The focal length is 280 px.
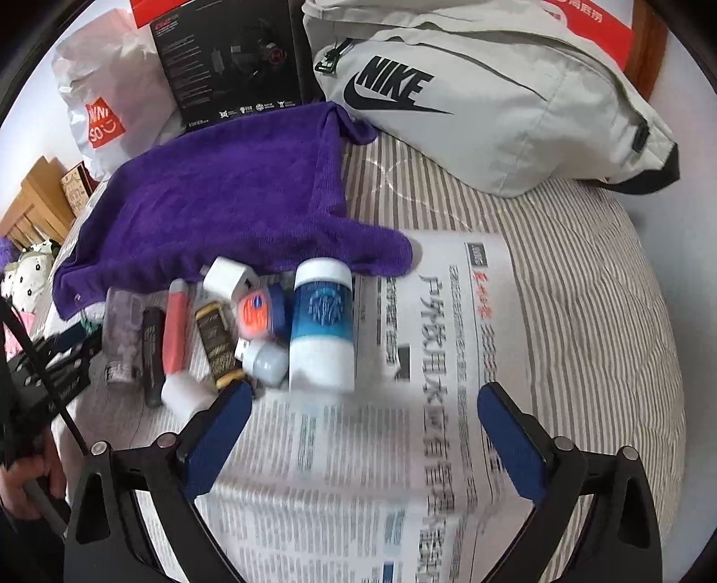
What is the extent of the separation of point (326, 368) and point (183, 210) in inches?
9.23

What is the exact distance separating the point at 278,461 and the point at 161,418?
98 mm

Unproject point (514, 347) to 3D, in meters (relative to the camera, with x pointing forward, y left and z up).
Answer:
(0.164, -0.101, -0.028)

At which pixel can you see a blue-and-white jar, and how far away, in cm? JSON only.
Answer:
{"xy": [323, 327], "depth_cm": 14.4}

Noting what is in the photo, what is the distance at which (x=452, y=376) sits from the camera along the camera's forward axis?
161mm

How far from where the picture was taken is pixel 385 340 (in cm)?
17.4

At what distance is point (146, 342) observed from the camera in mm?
162

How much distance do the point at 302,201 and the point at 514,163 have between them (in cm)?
18.8

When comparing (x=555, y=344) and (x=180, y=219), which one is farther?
(x=180, y=219)

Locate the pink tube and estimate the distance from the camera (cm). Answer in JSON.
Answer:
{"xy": [175, 327], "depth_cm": 16.9}

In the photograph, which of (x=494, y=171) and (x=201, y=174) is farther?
(x=201, y=174)

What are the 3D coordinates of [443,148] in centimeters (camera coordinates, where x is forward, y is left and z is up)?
(22.2, -7.5, 14.7)

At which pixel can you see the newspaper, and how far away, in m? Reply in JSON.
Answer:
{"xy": [403, 448], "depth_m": 0.142}

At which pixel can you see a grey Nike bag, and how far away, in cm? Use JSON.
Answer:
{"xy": [484, 93], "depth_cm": 15.3}

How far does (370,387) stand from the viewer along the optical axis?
16.1cm

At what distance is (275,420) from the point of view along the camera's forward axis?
0.152 m

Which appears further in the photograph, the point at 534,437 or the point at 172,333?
the point at 172,333

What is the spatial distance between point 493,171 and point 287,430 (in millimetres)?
260

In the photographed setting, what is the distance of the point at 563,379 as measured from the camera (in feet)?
0.514

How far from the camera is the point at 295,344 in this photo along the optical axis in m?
0.146

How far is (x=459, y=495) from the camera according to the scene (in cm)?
11.6
